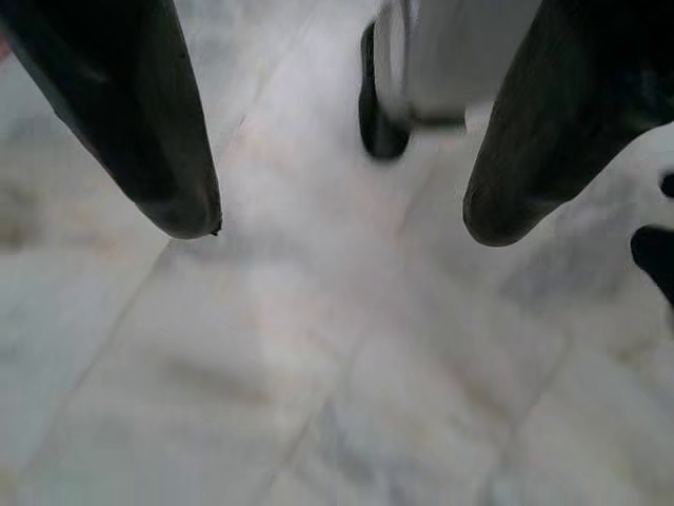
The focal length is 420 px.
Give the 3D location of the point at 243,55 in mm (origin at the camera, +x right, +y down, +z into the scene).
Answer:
(-129, -288, 585)

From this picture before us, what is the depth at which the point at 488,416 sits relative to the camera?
63.4cm

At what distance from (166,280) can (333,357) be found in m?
0.267

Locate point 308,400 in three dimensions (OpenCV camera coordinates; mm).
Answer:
(-41, 206, 623)

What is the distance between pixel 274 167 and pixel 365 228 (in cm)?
15.7

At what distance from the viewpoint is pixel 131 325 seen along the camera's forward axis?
620mm

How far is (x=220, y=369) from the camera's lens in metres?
0.618

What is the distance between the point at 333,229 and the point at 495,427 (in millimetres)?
389

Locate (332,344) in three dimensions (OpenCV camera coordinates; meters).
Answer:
(-0.005, 0.122, 0.618)

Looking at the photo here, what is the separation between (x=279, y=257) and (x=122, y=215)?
0.235 m

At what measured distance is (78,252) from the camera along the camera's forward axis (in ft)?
1.998

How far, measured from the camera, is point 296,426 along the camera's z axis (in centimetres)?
62.5

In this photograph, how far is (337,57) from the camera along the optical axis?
58.3cm

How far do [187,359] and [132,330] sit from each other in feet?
0.309

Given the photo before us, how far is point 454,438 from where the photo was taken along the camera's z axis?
2.073 feet

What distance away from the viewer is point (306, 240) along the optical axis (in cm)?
60.7

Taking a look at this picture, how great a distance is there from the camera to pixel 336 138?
594mm

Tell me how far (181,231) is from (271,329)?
0.532m
